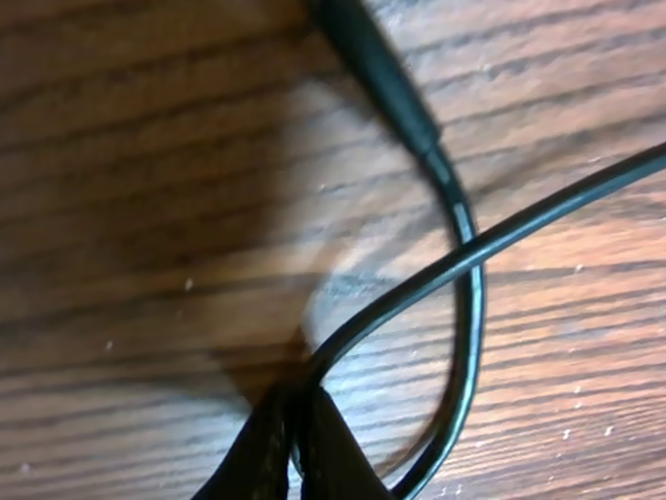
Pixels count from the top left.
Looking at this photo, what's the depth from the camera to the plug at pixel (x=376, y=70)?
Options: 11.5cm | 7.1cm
7.1cm

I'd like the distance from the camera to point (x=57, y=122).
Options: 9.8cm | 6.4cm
6.4cm

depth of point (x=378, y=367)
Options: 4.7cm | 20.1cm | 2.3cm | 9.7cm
9.7cm

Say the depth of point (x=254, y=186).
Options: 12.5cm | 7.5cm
7.5cm

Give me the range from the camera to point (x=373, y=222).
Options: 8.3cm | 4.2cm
8.3cm

